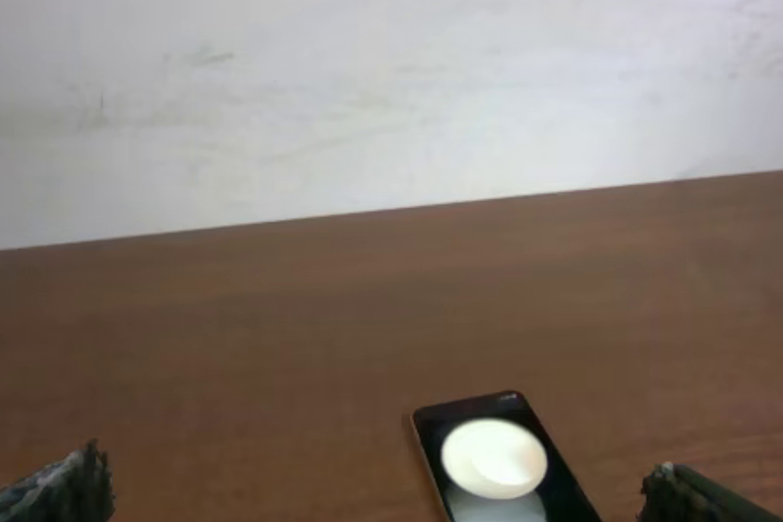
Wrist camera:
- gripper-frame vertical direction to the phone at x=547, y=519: down
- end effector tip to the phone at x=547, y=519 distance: 21.3 centimeters
